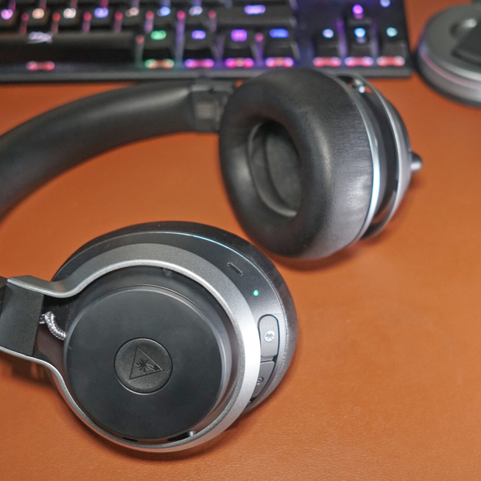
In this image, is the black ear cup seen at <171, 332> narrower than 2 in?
no

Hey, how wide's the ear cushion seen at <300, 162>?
around 3.5 in

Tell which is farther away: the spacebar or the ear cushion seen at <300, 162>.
the spacebar

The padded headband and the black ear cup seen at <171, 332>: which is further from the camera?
the padded headband

